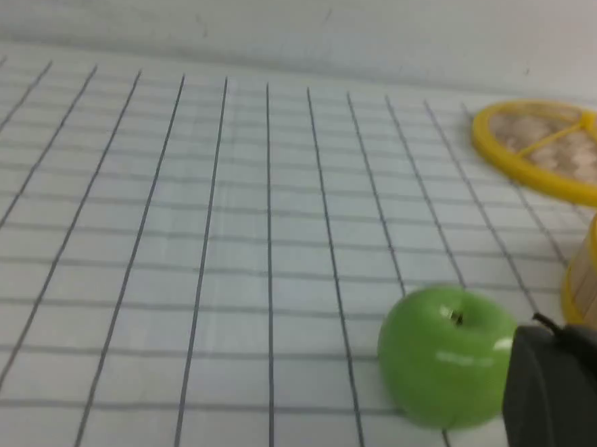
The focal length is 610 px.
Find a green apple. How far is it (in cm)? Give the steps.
Location: (443, 356)
Endpoints: (430, 427), (456, 285)
Size in the image = √((456 - 430)² + (427 - 285)²) = 144 px
Actual size ≈ 7.7 cm
Distance = focal length · actual size / size in the image = 610 · 7.7 / 144 = 32.6 cm
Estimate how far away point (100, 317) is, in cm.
37.2
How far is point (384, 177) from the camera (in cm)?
56.8
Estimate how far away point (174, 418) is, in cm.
31.9
